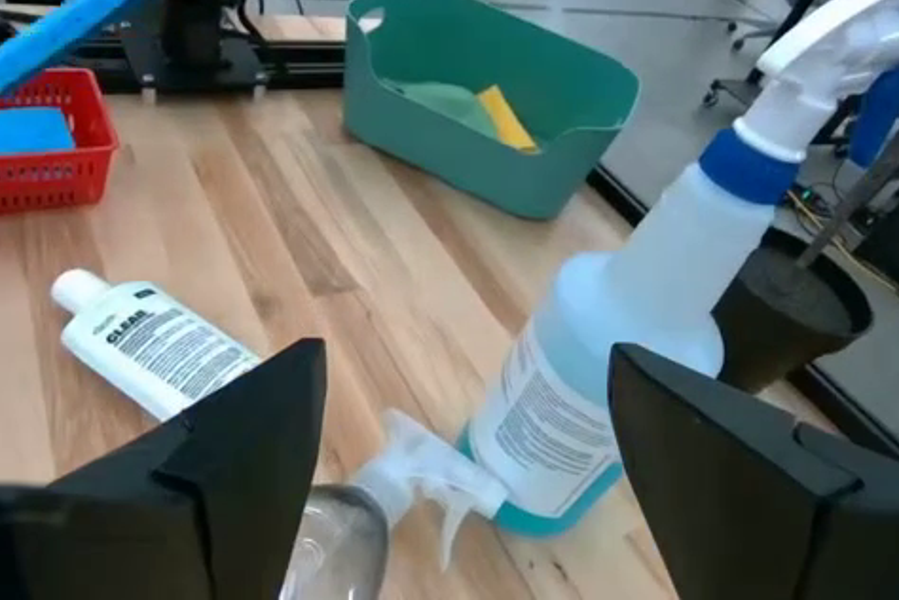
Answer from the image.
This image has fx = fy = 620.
Does the spray bottle at pixel x=634, y=295 sit on the left-hand side of the gripper in this picture? no
Do we move right or left to line up with the white bottle at pixel x=158, y=352? left
